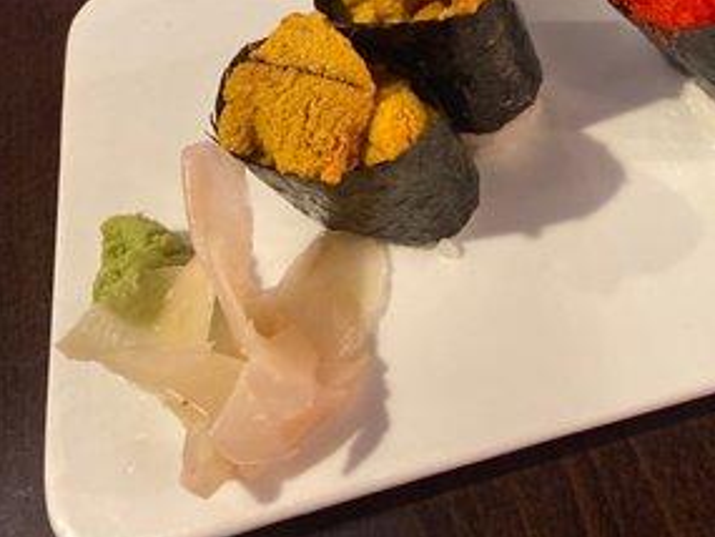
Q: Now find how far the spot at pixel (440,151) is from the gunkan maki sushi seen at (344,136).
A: The spot at pixel (440,151) lies at a distance from the gunkan maki sushi seen at (344,136) of about 22 mm.
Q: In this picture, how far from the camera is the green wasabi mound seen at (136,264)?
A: The green wasabi mound seen at (136,264) appears at a camera distance of 336 mm.
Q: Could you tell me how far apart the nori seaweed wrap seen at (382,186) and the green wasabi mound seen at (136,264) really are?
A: In the real scene, the nori seaweed wrap seen at (382,186) and the green wasabi mound seen at (136,264) are separated by 53 mm, point to point.
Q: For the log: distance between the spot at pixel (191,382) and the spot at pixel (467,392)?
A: The estimated distance from the spot at pixel (467,392) to the spot at pixel (191,382) is 48 mm.
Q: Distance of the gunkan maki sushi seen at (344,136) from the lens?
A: The gunkan maki sushi seen at (344,136) sits 309 mm from the camera.
